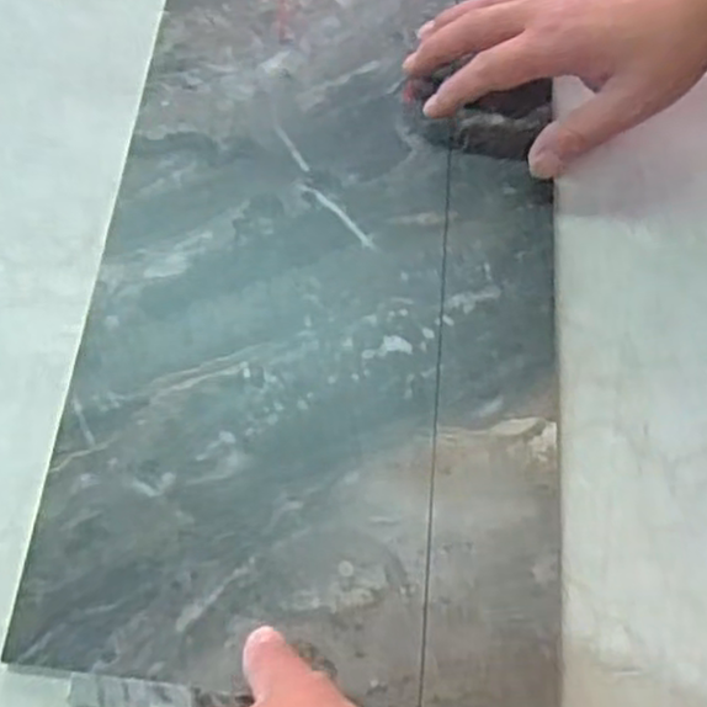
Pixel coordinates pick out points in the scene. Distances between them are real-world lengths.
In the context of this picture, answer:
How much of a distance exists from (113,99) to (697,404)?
1.282ft

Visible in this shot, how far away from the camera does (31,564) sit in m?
0.435

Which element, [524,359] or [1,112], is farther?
[1,112]

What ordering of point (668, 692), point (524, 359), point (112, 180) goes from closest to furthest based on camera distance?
1. point (668, 692)
2. point (524, 359)
3. point (112, 180)

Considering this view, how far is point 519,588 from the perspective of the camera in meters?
0.424

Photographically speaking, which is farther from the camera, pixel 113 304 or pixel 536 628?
pixel 113 304

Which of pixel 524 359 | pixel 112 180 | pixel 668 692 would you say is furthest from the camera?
pixel 112 180

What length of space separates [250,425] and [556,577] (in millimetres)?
164

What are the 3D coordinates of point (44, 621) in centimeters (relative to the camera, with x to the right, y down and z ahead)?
(-14.5, 12.3, 42.6)

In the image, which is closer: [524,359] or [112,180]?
[524,359]

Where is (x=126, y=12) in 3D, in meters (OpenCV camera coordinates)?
(-0.158, -0.235, 0.563)

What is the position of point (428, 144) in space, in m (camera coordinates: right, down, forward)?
(0.045, -0.126, 0.503)

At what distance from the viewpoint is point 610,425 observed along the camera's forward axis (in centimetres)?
45.1

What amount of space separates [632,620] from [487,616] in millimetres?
69

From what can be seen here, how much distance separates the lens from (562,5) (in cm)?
43.2

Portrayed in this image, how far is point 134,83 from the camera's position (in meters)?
0.539

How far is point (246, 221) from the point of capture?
1.611 ft

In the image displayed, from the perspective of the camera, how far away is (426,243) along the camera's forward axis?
1.583ft

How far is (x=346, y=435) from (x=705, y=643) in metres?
0.189

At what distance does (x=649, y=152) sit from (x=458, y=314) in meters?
0.161

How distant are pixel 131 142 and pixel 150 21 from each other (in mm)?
110

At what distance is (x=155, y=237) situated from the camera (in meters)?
0.488

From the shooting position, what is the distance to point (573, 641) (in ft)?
1.382
